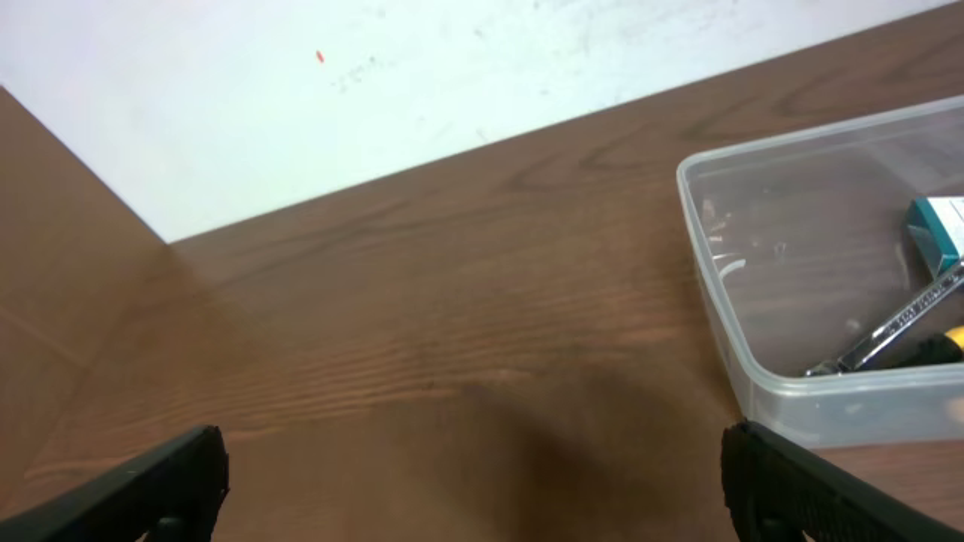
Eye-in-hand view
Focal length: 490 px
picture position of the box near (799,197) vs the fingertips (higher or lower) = higher
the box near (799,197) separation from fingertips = 37 centimetres
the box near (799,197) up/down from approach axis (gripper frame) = down by 4 centimetres
